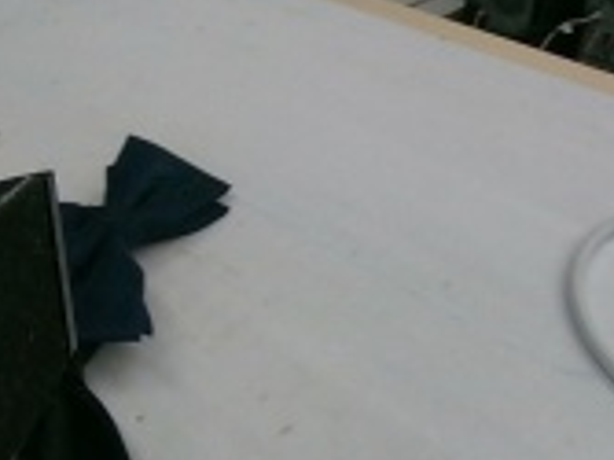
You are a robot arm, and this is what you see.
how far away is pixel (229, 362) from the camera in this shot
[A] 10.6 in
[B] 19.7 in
A

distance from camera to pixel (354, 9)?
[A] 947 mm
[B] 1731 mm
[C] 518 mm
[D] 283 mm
C

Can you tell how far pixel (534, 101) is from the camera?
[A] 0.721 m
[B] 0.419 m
B

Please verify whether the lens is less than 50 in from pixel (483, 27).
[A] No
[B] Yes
A

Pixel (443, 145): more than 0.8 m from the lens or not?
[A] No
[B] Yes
A

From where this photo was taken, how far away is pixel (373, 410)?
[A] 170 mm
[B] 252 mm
B

